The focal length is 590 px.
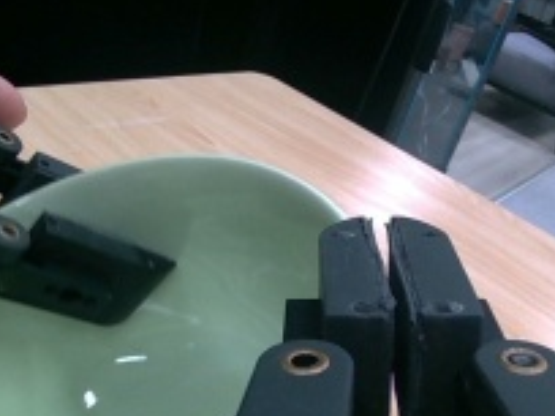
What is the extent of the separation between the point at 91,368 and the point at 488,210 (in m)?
0.435

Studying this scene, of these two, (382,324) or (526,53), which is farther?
(526,53)

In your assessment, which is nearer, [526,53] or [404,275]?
[404,275]

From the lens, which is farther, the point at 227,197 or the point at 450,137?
the point at 450,137

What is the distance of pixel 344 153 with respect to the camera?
0.548 meters

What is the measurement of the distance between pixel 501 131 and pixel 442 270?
3.249 metres

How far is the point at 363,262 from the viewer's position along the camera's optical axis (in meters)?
0.090

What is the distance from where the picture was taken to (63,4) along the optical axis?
106.7 cm

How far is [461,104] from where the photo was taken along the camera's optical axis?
188.7cm

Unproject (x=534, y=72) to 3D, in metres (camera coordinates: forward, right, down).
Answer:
(2.953, 1.322, -0.698)

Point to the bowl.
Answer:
(164, 316)

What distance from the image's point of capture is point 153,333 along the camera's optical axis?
0.166m

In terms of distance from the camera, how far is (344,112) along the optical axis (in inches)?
58.24

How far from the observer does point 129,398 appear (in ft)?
0.532

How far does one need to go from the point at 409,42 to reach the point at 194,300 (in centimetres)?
134.9

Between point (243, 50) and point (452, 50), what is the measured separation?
614 millimetres

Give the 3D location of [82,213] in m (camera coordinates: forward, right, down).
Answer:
(0.154, -0.049, 0.002)

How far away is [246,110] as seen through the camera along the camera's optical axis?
57.4 centimetres
